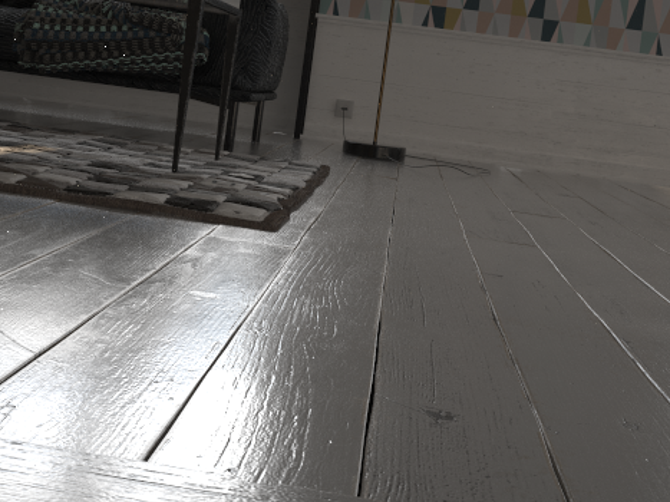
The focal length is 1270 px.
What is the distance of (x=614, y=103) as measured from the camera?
5.90 metres

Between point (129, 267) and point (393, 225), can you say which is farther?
point (393, 225)

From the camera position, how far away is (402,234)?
104 inches

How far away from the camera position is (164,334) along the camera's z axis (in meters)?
1.39

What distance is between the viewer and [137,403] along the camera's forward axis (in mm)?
1109

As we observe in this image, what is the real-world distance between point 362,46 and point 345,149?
96cm

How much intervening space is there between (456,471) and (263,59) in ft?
11.4

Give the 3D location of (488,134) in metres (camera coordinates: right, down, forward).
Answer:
(0.72, -0.55, 5.95)

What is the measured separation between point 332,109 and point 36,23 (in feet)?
6.50

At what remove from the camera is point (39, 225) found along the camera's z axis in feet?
6.73

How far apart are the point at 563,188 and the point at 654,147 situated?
1.28 metres

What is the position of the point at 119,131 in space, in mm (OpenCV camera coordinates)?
(-807, -445, 4720)

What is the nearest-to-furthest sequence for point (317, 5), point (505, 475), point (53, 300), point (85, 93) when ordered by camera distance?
point (505, 475)
point (53, 300)
point (317, 5)
point (85, 93)

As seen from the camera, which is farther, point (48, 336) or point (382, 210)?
point (382, 210)

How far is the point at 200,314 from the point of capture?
1522mm

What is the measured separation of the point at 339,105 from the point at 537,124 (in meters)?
0.92

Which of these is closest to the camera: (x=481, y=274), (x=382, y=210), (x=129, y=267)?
(x=129, y=267)

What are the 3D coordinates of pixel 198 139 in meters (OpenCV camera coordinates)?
(-0.52, -0.42, 4.84)

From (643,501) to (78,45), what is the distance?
3501mm

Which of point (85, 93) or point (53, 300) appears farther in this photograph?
point (85, 93)

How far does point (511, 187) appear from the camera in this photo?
4.52 metres

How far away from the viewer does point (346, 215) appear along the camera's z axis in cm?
285

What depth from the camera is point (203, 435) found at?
105cm
